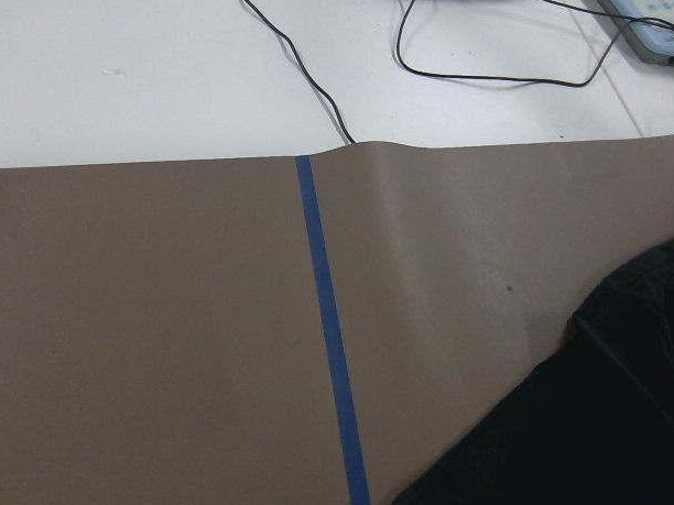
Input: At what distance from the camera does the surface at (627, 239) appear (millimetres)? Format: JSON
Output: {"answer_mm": 367}
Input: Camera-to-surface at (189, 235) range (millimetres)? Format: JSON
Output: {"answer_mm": 322}
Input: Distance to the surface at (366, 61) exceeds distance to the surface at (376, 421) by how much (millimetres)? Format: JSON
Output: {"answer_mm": 291}
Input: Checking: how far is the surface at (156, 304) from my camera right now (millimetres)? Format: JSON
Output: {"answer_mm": 298}
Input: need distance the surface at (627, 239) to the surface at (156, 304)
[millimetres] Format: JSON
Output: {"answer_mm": 323}
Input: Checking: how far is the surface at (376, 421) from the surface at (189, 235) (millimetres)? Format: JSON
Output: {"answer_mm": 159}
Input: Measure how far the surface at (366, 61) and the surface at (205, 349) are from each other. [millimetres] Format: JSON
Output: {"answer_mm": 405}
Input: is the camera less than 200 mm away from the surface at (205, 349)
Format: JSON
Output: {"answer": false}
